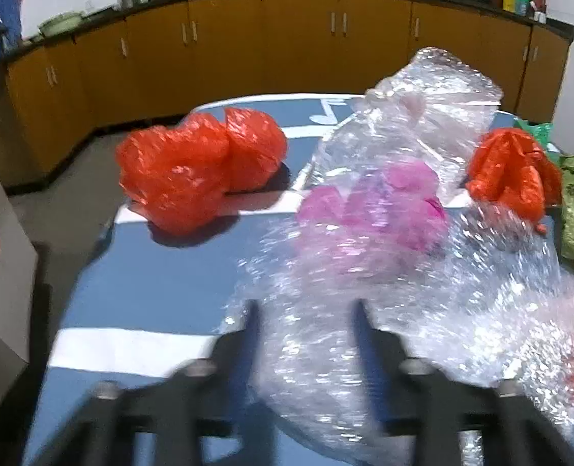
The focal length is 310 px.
[request] In this picture, how far from the camera is the pink bag at (376, 211), in cm?
[reply] 17
[request] Calculate the distance from the bubble wrap at (412, 308) to the blue-and-white desk at (148, 308). [cm]
[reply] 15
[request] Which object has the greater depth, the bubble wrap at (412, 308) or the crumpled red bag at (188, 165)?
[reply] crumpled red bag
[request] Which of the blue-and-white desk at (148, 308) or the spot at (546, 221) is the shorter distance from the camera?
[reply] blue-and-white desk at (148, 308)
[request] Please compare the spot at (505, 229) and the spot at (280, 42) and say which is nearer to the camera.
[reply] spot at (505, 229)
[request] I want to know how far the spot at (465, 240) is from the camera. [cm]
[reply] 17
[request] Estimate, in the real 3D scene, the distance from the pink bag at (376, 211) to the crumpled red bag at (188, 165). [cm]
[reply] 12
